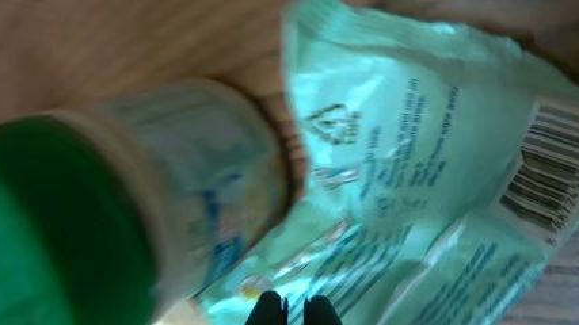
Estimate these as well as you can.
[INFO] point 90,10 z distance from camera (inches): 7.4
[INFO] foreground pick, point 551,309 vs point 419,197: point 419,197
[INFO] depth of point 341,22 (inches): 3.7
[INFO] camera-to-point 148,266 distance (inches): 4.1
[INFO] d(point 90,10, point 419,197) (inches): 6.3
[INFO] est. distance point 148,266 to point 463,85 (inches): 3.1
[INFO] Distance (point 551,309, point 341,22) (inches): 3.9
